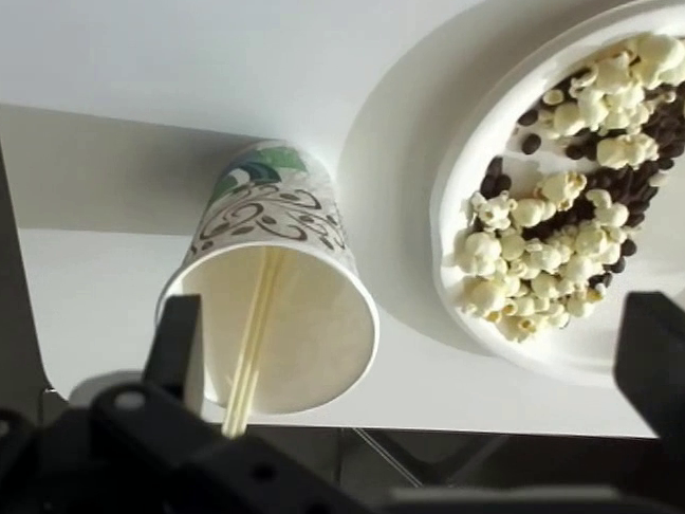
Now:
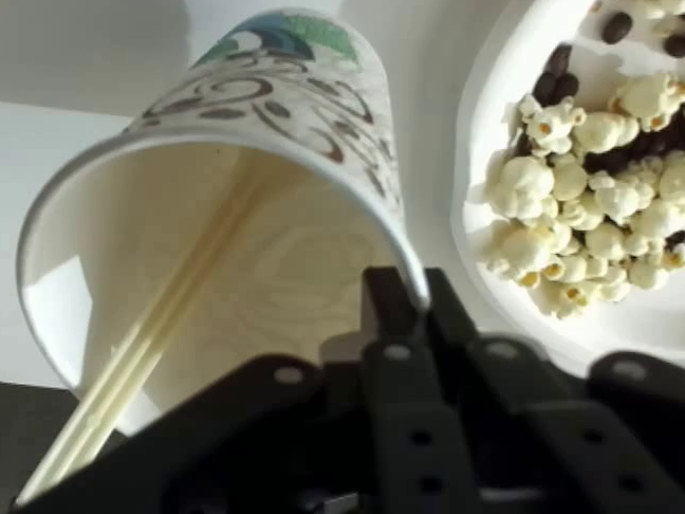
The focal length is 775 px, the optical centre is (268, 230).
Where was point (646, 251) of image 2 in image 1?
[573, 290]
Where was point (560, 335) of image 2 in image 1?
[523, 355]
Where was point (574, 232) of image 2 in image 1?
[522, 280]
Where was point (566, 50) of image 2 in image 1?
[499, 160]
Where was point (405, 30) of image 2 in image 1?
[389, 154]
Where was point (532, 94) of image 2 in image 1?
[479, 191]
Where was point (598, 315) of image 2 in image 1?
[548, 338]
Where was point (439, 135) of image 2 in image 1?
[420, 220]
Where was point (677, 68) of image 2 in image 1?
[576, 166]
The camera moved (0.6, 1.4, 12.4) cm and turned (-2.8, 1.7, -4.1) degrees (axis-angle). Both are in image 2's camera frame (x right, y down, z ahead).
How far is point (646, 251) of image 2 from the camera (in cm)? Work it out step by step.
In image 1: (573, 290)
Lens distortion: small
Without the rotation = (573, 290) rotated by (2.8, -1.7, 4.1) degrees = (542, 272)
Disparity in x = 542 - 646 = -104 px
Pixels from centre = 542 - 268 = 274 px
Depth = (focal length × move right - pixels from centre × move ahead) / disparity = (775 × 0.6 - 274 × 12.4) / (-104) = (465 - 3397.6) / (-104) = -2932.6 / (-104) = 28.2 cm
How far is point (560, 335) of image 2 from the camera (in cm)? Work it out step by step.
In image 1: (523, 355)
Lens distortion: small
Without the rotation = (523, 355) rotated by (2.8, -1.7, 4.1) degrees = (488, 332)
Disparity in x = 488 - 560 = -72 px
Pixels from centre = 488 - 268 = 220 px
Depth = (focal length × move right - pixels from centre × move ahead) / disparity = (775 × 0.6 - 220 × 12.4) / (-72) = (465 - 2728) / (-72) = -2263 / (-72) = 31.4 cm
